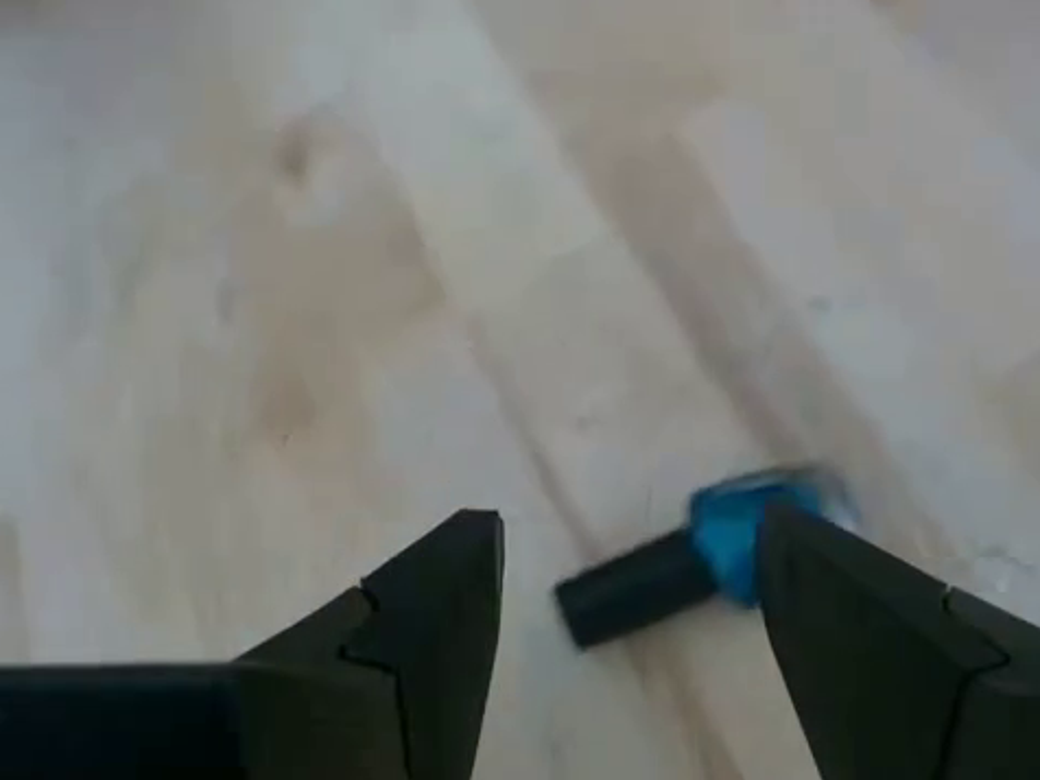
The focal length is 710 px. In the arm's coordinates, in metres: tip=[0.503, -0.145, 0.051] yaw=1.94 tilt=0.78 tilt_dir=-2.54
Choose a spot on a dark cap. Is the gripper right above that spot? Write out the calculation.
Dark cap: pixel (619, 597)
Where the gripper would land: (653, 567)
Gap right in the picture ≈ -0.008 m
Gap up in the picture ≈ -0.006 m
Picture right, in the arm's axes = (cos(yaw), sin(yaw)) = (cos(1.94), sin(1.94)) = (-0.361, 0.933)
Picture up, in the arm's axes = (-sin(yaw), cos(yaw)) = (-0.933, -0.361)
Move = gap right * picture right + gap up * picture up = -0.008 * (-0.361, 0.933) + (-0.006) * (-0.933, -0.361) = (0.008, -0.005) m
Goal = tip + move = (0.503, -0.145) + (0.008, -0.005) = (0.511, -0.150) m
Length of the move = sqrt(0.008^2 + (-0.005)^2) = 0.009 m
Lined up (within 0.02 m)? 0.009 < 0.02, so yes
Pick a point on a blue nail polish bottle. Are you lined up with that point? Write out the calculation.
Blue nail polish bottle: pixel (735, 540)
Where the gripper would land: (653, 567)
Gap right in the picture ≈ 0.017 m
Gap up in the picture ≈ 0.004 m
Picture right, in the arm's axes = (cos(yaw), sin(yaw)) = (cos(1.94), sin(1.94)) = (-0.361, 0.933)
Picture up, in the arm's axes = (-sin(yaw), cos(yaw)) = (-0.933, -0.361)
Move = gap right * picture right + gap up * picture up = 0.017 * (-0.361, 0.933) + 0.004 * (-0.933, -0.361) = (-0.010, 0.014) m
Goal = tip + move = (0.503, -0.145) + (-0.010, 0.014) = (0.493, -0.131) m
Length of the move = sqrt((-0.010)^2 + 0.014^2) = 0.017 m
Lined up (within 0.02 m)? 0.017 < 0.02, so yes
